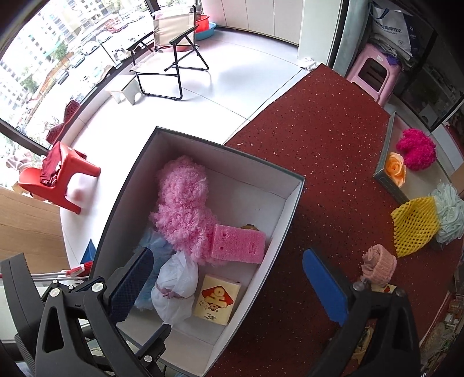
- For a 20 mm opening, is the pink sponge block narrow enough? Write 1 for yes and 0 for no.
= 0
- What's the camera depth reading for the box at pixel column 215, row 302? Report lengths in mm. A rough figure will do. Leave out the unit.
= 221
